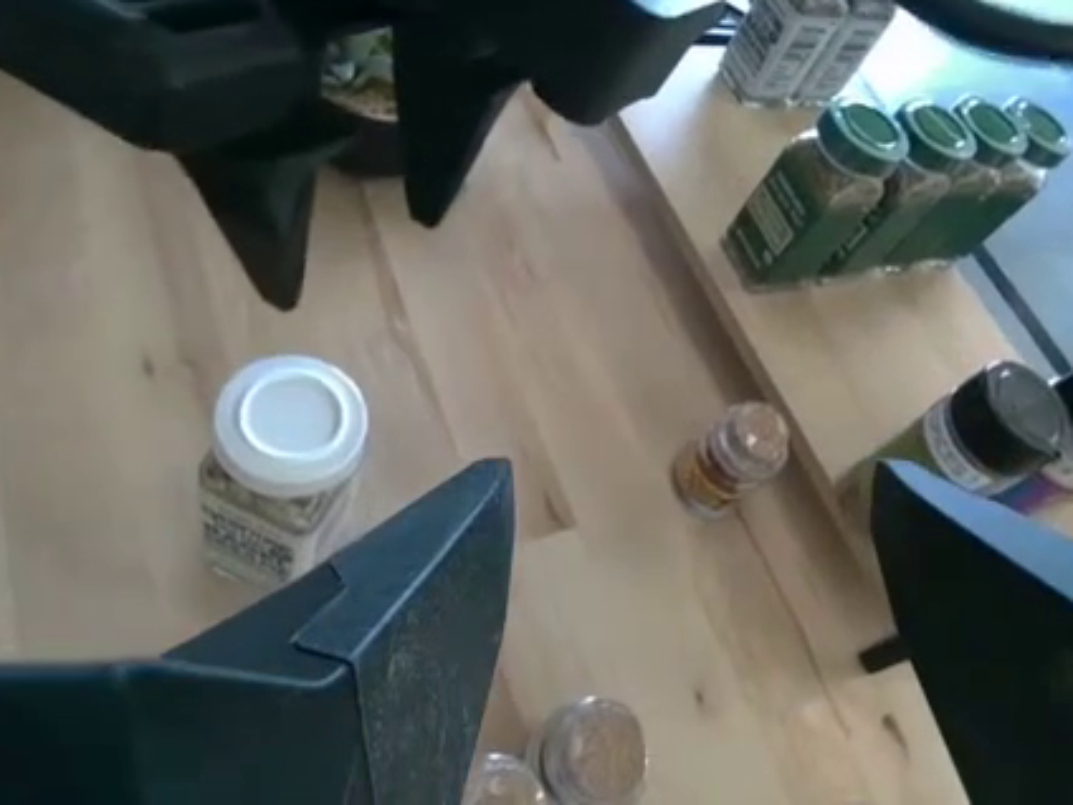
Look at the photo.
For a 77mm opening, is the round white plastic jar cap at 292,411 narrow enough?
yes
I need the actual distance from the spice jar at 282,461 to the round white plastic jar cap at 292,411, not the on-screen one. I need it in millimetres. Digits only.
17
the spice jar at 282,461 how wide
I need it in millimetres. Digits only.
41
